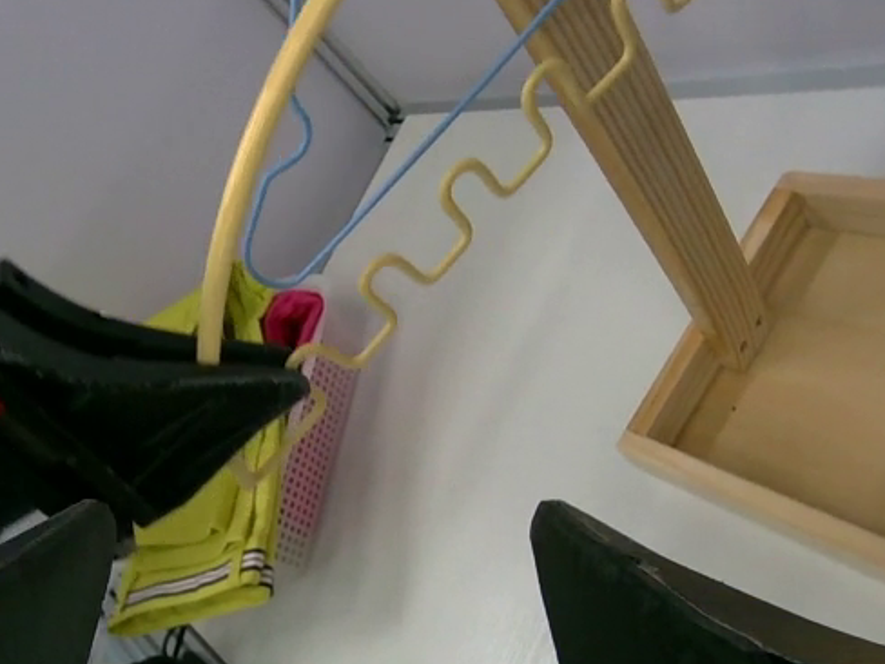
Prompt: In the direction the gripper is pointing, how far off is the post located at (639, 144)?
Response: 10.1 in more.

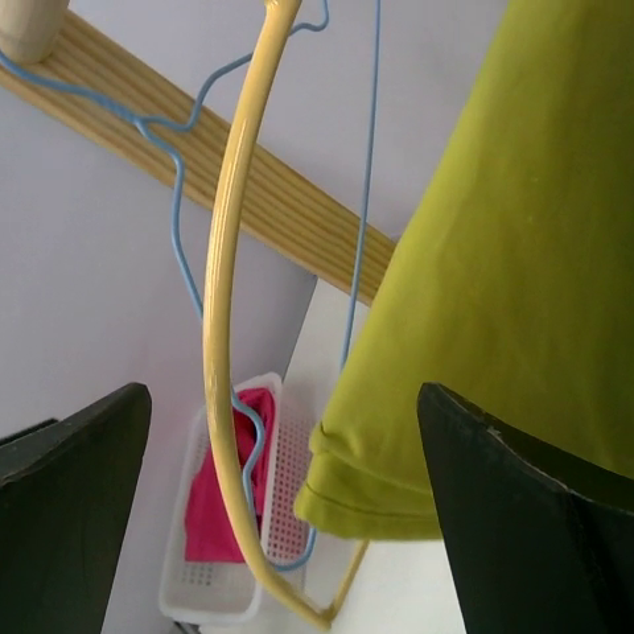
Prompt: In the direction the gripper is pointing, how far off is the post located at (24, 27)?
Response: 5.8 in more.

